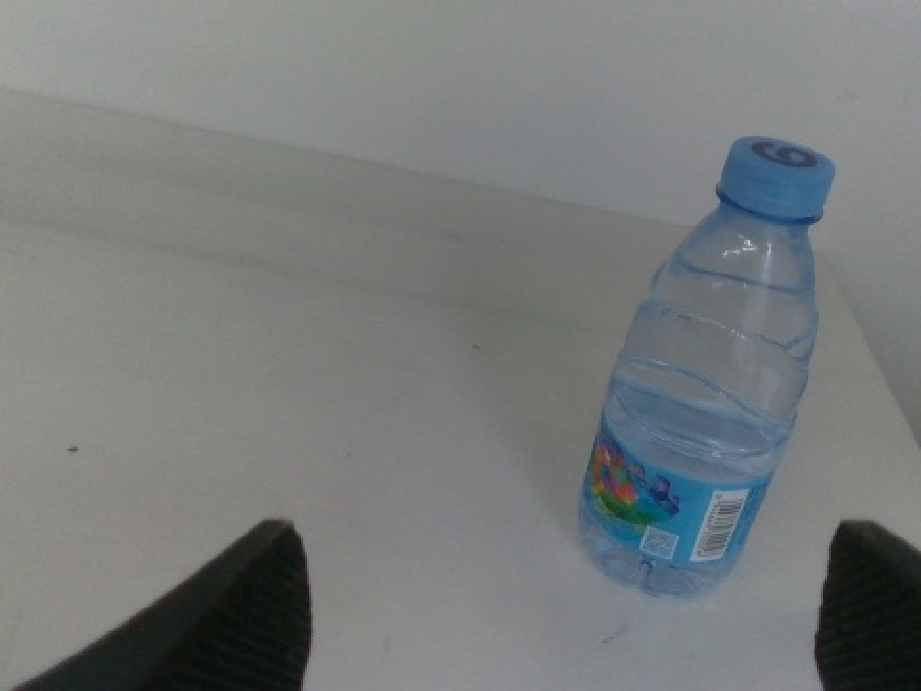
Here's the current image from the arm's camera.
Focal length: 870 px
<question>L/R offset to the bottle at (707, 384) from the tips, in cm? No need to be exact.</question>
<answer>5 centimetres to the right.</answer>
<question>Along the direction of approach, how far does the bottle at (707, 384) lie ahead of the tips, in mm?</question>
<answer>146 millimetres.</answer>
